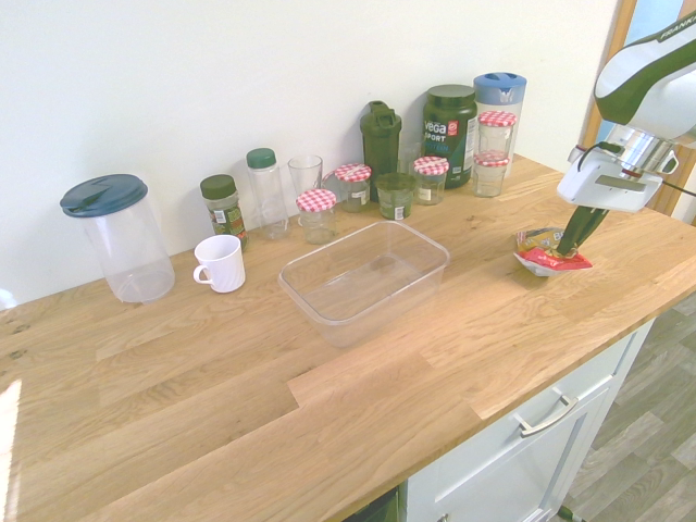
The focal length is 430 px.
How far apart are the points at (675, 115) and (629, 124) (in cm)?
4.9
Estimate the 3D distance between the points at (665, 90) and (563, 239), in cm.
28.8
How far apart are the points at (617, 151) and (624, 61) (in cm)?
15.8
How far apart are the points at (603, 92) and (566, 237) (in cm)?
26.2
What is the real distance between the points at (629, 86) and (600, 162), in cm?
13.4
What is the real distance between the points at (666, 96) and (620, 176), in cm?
17.5
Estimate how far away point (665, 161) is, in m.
0.642
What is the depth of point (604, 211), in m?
0.714
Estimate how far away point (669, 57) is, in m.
0.461
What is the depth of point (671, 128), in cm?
53.7
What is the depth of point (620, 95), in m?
0.525
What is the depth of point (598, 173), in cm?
63.7
